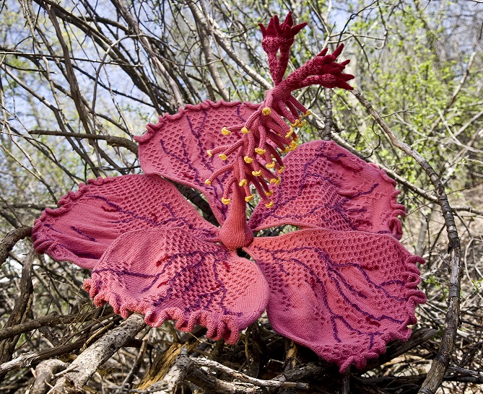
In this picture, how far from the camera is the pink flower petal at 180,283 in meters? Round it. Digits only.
1.8

